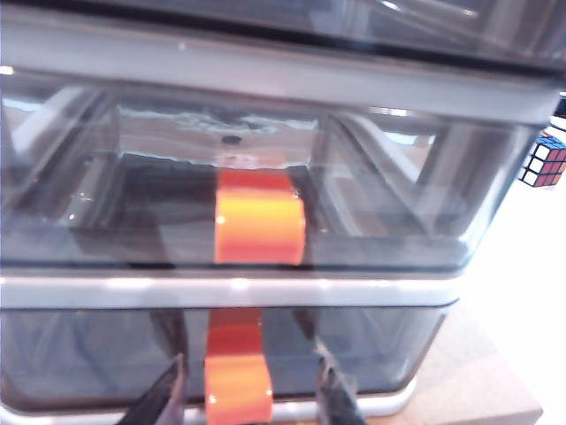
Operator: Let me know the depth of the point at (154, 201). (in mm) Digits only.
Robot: 88
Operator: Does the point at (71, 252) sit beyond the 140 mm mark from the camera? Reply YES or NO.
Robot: NO
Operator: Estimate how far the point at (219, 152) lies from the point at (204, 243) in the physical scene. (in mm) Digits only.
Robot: 23
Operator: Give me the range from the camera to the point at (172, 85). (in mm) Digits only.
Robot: 76
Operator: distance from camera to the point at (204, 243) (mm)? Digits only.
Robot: 95
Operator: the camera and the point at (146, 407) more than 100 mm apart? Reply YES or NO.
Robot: NO
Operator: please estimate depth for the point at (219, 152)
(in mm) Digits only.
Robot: 85
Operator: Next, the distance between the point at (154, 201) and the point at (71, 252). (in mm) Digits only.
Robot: 22
